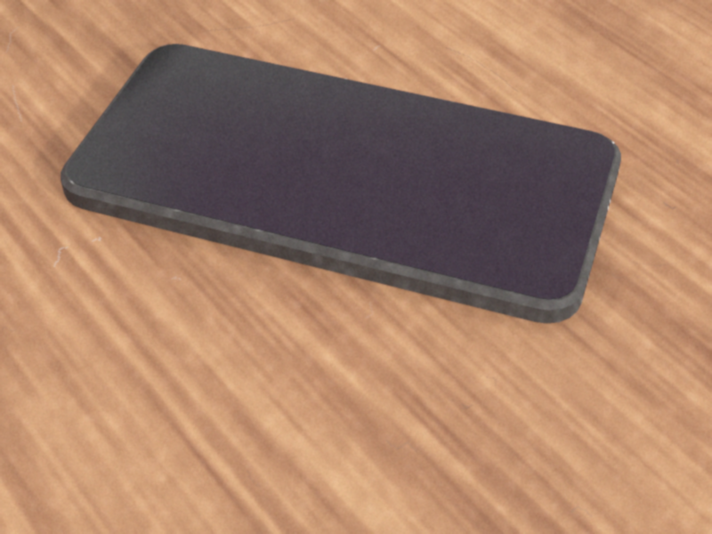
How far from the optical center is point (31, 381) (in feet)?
0.934

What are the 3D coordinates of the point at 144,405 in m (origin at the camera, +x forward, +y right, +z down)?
(0.280, -0.049, 0.032)

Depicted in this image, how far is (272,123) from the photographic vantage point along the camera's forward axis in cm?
33.5

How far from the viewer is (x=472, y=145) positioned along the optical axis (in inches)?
12.94

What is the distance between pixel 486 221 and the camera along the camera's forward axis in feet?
1.014

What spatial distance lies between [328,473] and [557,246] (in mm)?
84

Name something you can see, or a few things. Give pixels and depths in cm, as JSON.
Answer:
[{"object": "phone", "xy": [352, 179], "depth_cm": 32.0}]

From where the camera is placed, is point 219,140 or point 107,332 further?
point 219,140

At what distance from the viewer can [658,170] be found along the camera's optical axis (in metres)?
0.334

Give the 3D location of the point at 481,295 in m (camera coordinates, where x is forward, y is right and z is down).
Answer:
(0.294, 0.030, 0.007)

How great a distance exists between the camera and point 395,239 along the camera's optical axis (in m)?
0.304

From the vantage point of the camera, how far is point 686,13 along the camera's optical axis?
384mm

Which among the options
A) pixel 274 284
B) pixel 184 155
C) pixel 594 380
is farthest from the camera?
pixel 184 155

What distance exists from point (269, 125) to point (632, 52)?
0.116 m

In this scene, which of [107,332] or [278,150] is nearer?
[107,332]

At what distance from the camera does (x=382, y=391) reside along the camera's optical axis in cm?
28.3

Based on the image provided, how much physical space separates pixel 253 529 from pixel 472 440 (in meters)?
0.053

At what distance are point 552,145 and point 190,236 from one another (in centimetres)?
10.0
